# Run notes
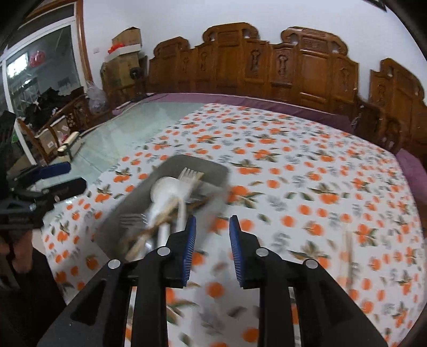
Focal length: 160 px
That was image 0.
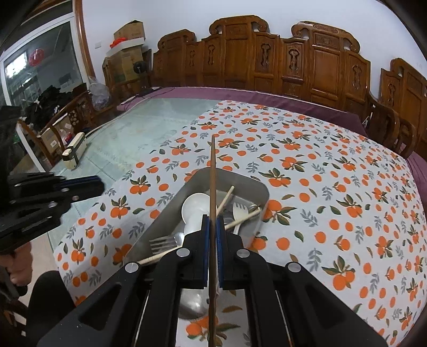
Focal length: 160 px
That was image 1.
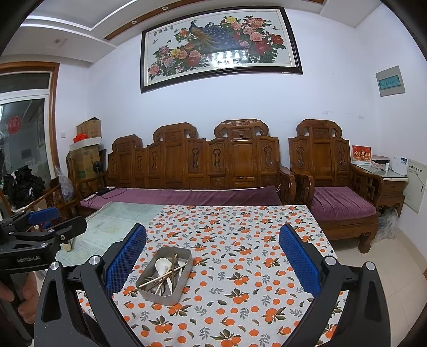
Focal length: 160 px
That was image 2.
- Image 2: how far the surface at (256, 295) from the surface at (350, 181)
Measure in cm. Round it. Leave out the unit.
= 154
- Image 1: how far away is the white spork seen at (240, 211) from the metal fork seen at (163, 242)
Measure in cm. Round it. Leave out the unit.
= 12
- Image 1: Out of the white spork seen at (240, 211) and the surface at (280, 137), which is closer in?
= white spork seen at (240, 211)
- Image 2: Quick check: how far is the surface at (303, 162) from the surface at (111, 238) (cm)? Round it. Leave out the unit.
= 161
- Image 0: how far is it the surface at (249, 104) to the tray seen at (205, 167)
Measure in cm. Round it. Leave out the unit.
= 89
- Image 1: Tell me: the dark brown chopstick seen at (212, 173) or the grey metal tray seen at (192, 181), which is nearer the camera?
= dark brown chopstick
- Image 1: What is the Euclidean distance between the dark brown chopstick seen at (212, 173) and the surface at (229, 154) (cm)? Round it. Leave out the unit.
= 23
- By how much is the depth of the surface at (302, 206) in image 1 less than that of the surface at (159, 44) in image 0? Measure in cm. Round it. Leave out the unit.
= 107
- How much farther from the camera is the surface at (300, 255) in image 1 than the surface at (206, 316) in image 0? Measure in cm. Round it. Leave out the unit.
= 5
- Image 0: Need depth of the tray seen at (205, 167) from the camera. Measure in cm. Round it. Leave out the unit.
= 28
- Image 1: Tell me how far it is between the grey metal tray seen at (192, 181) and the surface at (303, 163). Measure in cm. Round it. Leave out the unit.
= 25
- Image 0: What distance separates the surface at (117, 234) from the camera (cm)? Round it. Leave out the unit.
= 22
